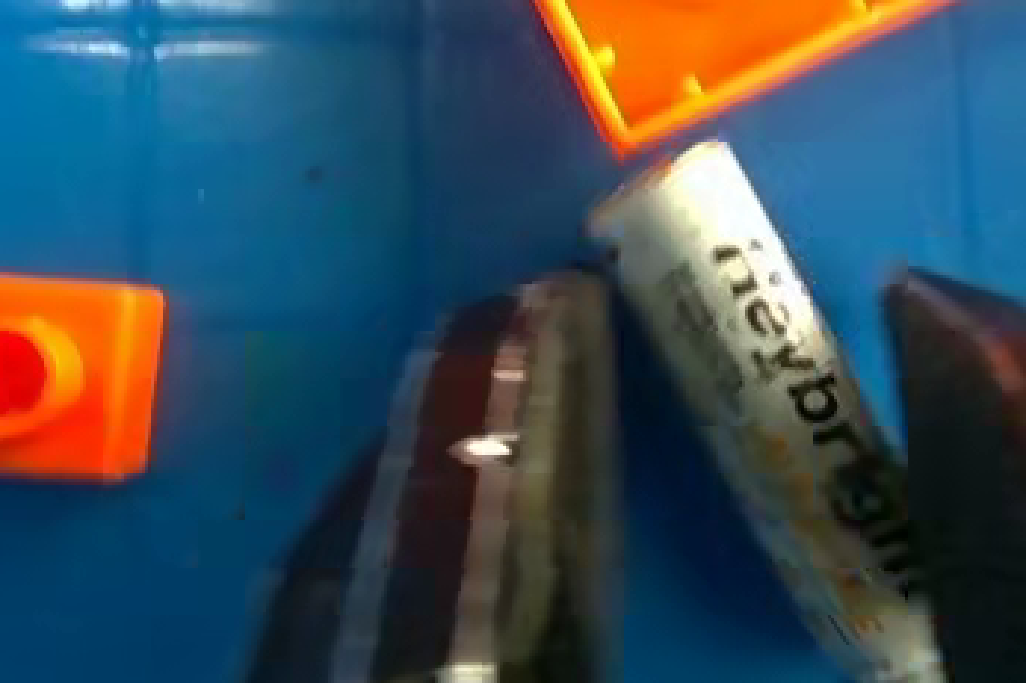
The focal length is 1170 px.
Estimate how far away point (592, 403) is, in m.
0.088
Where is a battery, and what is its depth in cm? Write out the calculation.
Location: (699, 261)
Edge pixels: (725, 473), (863, 398)
Size in the image = √((863 − 725)² + (473 − 398)²) = 157 px
Actual size ≈ 1.3 cm
Distance = focal length × actual size ÷ size in the image = 1170 × 1.3 ÷ 157 = 9.7 cm
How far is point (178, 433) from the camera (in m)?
0.102
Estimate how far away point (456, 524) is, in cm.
6.4
